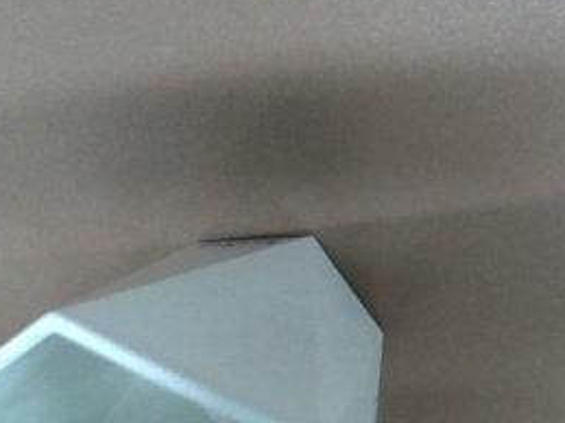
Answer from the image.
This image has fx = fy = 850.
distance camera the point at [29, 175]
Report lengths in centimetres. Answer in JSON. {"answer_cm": 24.0}
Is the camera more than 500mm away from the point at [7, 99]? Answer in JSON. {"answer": false}
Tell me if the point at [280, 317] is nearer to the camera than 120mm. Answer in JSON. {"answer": false}
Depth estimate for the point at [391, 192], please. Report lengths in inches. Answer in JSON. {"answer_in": 8.6}
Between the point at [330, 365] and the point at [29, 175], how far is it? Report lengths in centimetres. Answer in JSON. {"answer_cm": 11.5}
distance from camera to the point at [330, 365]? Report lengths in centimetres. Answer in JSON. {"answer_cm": 16.4}
